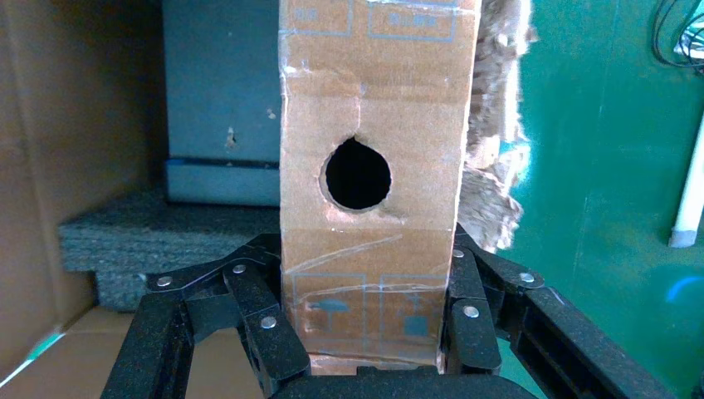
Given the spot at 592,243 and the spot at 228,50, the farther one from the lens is the spot at 592,243.
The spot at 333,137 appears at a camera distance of 0.089 metres.
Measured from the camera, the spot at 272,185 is 0.353 metres away.
